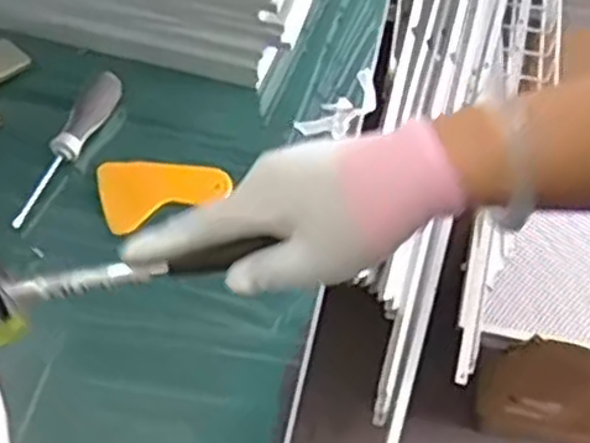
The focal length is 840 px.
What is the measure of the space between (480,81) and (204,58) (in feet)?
1.27

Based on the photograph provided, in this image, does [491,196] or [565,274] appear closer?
[491,196]

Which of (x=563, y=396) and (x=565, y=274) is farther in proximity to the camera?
(x=563, y=396)

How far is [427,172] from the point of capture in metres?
0.43

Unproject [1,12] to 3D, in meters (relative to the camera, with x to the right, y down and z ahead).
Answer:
(-0.265, -0.189, 0.761)

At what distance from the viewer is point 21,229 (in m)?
0.65

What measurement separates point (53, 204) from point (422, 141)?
0.35 meters

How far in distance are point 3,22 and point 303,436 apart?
0.77 m

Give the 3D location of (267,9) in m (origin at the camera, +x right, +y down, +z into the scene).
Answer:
(-0.022, -0.169, 0.672)

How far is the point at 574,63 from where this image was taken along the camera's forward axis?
4.224ft

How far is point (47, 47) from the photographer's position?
0.77m

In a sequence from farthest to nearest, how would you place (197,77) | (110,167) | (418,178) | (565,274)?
1. (565,274)
2. (197,77)
3. (110,167)
4. (418,178)

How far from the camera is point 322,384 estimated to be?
1310 millimetres

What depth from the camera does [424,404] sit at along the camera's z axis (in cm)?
132.8

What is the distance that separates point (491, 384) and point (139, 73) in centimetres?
62.2

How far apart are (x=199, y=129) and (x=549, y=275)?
15.15 inches

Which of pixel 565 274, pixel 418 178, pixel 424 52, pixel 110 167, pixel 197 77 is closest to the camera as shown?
pixel 418 178

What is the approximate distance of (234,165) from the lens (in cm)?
82.6

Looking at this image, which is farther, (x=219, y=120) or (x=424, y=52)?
(x=424, y=52)

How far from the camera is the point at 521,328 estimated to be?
929 mm

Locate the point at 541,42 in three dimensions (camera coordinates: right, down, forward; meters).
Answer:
(0.311, -0.226, 1.069)

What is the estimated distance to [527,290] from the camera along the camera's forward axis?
34.80 inches

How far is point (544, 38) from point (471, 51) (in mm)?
135
